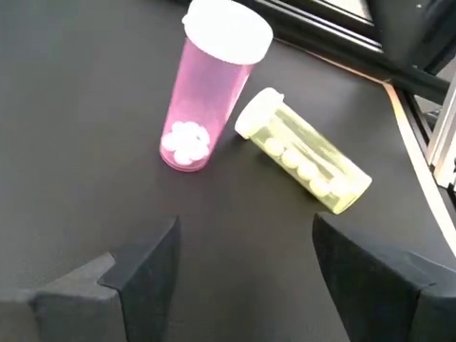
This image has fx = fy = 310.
- Suppose a cable pulls the pink bottle at 228,41 and the white cap at 266,103 toward the lens at the same speed. Does the pink bottle at 228,41 arrive first?
- yes
- If held right in front of the wrist camera, which would block less of the view, the yellow-green bottle at 270,123 or the white cap at 266,103?
- the white cap
- Suppose a depth-based mist overlay is applied to the picture. Which of the white cap at 266,103 or the pink bottle at 228,41 would be hidden less by the mist?
- the pink bottle
